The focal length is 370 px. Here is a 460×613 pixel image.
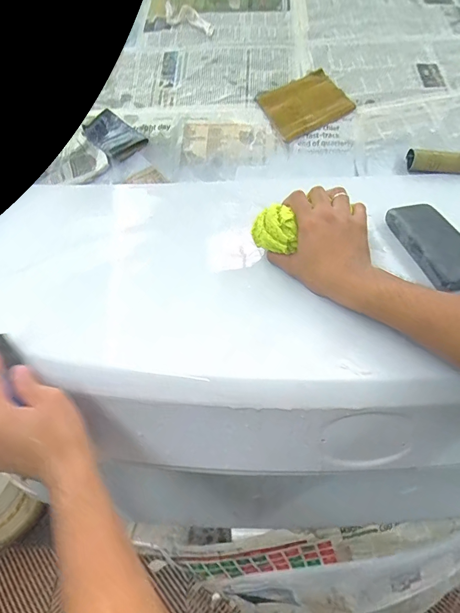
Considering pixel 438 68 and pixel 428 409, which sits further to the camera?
pixel 438 68

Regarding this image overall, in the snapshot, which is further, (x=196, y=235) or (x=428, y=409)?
(x=196, y=235)

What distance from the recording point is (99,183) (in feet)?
1.953

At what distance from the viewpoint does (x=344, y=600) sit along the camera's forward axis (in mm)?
682

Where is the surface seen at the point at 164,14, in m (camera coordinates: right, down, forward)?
(-0.124, -0.552, 0.692)

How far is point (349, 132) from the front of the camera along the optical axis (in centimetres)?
60.3

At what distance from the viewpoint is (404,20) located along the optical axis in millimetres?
692

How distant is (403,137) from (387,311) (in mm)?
398

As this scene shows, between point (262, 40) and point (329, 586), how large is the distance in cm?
100.9

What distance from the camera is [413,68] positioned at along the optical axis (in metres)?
0.645

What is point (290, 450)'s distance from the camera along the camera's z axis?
1.290 ft

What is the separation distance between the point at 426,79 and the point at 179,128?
0.433 metres

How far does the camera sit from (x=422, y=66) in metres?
0.644

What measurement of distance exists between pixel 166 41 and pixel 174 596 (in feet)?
4.524

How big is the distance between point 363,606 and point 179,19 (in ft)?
3.822

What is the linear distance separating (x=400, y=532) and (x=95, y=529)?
579 mm

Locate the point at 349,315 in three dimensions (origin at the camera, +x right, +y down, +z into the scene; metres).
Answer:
(0.128, 0.010, 0.393)

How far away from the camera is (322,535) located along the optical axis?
636 millimetres

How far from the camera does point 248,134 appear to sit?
1.989ft

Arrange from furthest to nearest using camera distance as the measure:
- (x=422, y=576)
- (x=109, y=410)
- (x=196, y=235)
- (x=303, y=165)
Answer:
(x=422, y=576) → (x=303, y=165) → (x=196, y=235) → (x=109, y=410)

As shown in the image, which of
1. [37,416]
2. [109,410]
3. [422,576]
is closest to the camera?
[37,416]

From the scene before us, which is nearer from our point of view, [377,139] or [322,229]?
[322,229]

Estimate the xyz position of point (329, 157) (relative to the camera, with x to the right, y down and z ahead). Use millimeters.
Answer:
(162, -242, 596)
